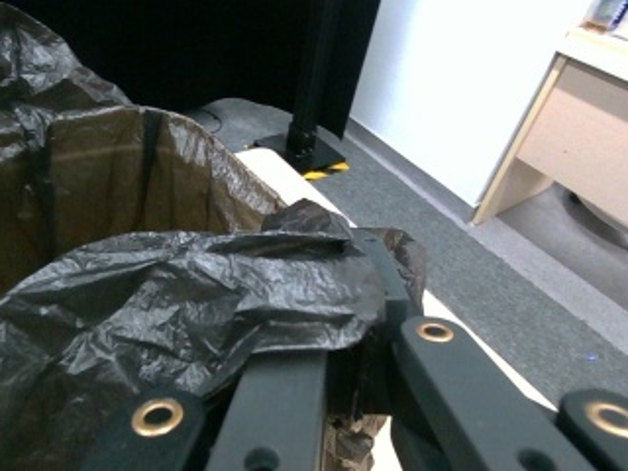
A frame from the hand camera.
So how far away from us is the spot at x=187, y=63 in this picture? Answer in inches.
65.8 inches
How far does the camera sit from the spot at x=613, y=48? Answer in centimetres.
118.3 centimetres
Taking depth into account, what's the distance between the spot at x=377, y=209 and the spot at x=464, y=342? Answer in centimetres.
165.1 centimetres
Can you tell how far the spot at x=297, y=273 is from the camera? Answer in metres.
0.080 metres
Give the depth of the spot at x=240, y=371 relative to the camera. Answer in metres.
0.068 metres
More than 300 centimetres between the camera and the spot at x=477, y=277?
no
